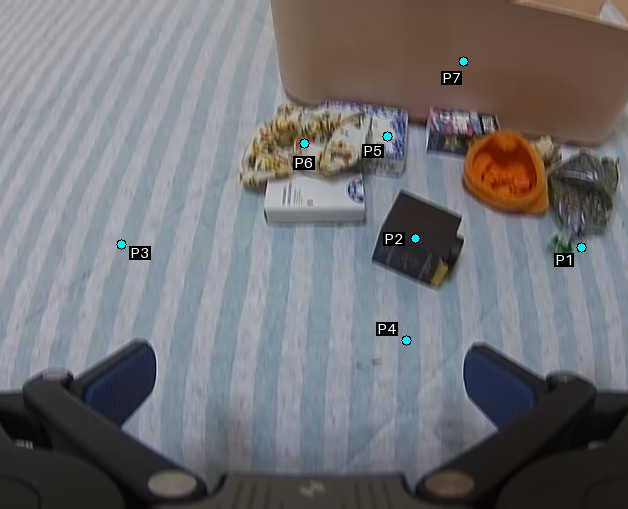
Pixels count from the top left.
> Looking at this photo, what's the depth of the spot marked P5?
30.0 centimeters
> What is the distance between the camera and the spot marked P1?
27.6 centimeters
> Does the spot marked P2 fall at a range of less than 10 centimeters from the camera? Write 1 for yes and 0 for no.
0
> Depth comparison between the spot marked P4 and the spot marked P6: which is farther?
The spot marked P6
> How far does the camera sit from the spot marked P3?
27.5 centimeters
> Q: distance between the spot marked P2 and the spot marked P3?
17.5 centimeters
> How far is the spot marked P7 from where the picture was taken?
27.6 centimeters
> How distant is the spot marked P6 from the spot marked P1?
19.4 centimeters
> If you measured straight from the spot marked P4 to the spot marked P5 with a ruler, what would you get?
13.5 centimeters
